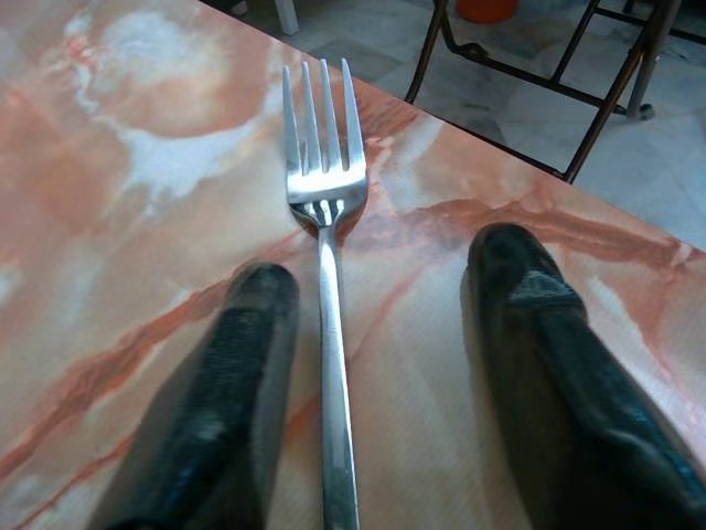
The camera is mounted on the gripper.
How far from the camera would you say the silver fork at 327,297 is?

The silver fork at 327,297 sits about 10.6 cm away.

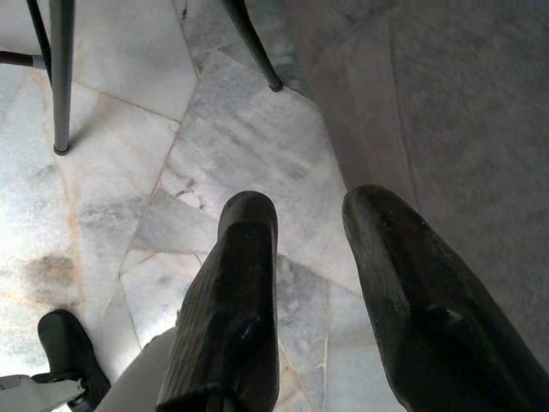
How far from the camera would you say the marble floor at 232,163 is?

The marble floor at 232,163 sits about 64.9 cm away.

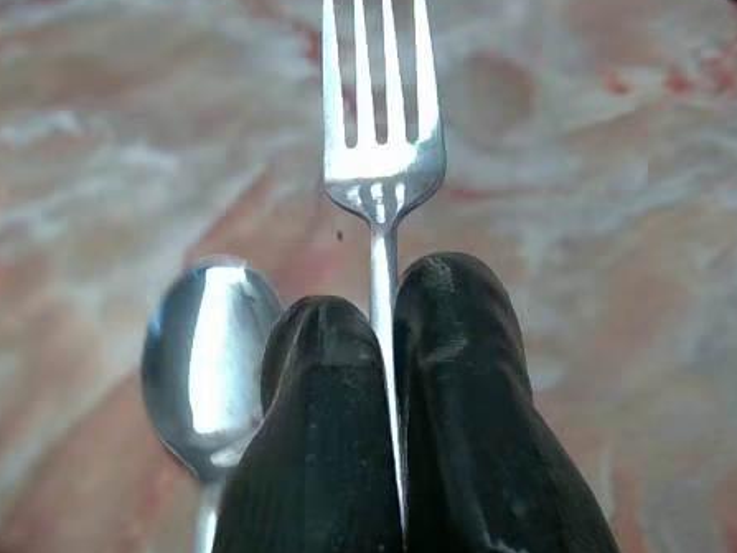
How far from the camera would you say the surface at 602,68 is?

The surface at 602,68 sits about 27.7 cm away.

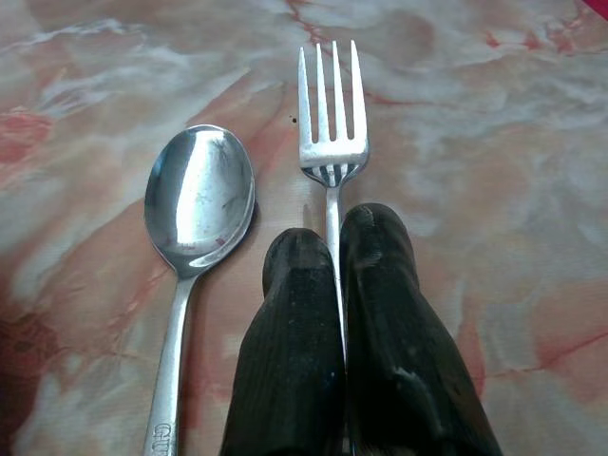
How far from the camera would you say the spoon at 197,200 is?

The spoon at 197,200 sits about 12.9 cm away.

